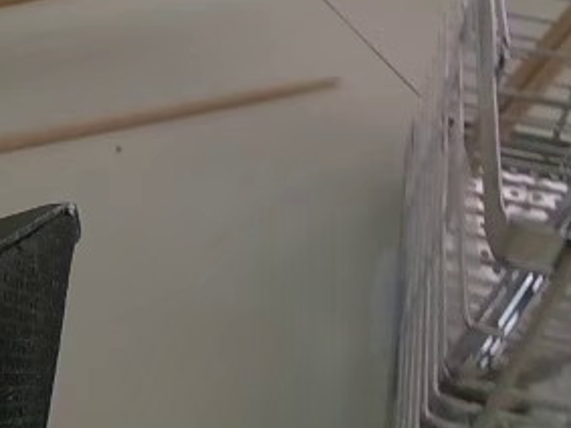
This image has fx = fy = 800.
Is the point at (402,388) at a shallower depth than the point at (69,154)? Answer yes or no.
Yes

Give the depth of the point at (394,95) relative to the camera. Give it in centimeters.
Around 43.7 centimetres

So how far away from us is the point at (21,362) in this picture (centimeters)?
Around 8.0 centimetres

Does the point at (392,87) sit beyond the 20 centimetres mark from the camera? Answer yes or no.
Yes

